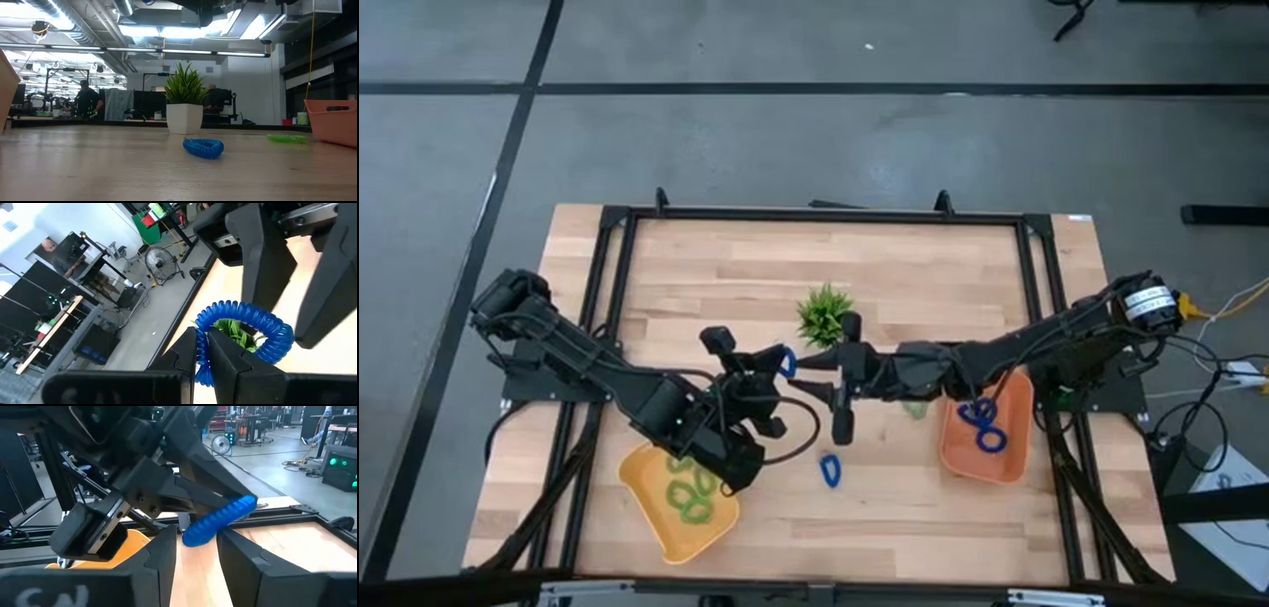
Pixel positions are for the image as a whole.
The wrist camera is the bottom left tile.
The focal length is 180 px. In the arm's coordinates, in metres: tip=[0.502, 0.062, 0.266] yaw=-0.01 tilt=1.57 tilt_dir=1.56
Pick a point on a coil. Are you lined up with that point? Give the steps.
Coil: pixel (219, 520)
Going straight down, the gripper lands at: (195, 537)
Error right in the image ≈ 0.013 m
Error up in the image ≈ -0.004 m
Image right, in the arm's axes = (cos(yaw), sin(yaw)) = (cos(-0.01), sin(-0.01)) = (1.000, -0.010)
Image up, in the arm's axes = (-sin(yaw), cos(yaw)) = (0.010, 1.000)
Move = error right · image right + error up · image up = 0.013 · (1.000, -0.010) + (-0.004) · (0.010, 1.000) = (0.013, -0.004) m
Target = tip + move = (0.502, 0.062) + (0.013, -0.004) = (0.515, 0.058) m
Length of the move = √(0.013² + (-0.004)²) = 0.014 m
Lined up (within 0.02 m)? 0.014 < 0.02, so yes
